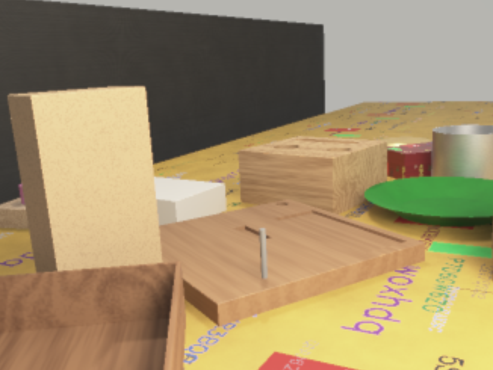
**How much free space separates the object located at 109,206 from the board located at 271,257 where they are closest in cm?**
0.6

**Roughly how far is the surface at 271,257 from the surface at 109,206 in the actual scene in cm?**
13.3

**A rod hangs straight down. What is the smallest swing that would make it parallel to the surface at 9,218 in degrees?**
0

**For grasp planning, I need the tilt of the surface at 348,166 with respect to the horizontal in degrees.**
90

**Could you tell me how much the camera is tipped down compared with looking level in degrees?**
13

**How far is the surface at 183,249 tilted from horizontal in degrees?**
0

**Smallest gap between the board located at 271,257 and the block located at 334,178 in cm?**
1.0

